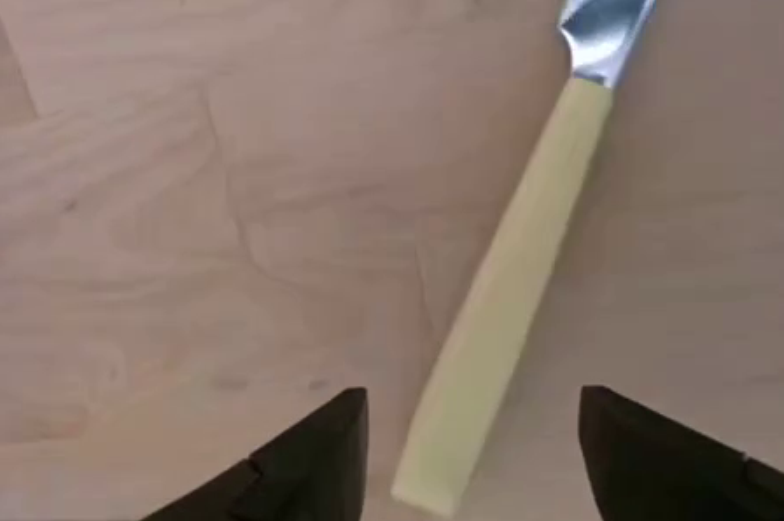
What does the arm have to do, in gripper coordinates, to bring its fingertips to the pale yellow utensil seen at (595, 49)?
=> Right by 2.7 cm, up by 6.6 cm and forward by 3.5 cm.
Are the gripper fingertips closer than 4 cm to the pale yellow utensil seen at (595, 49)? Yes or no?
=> No.
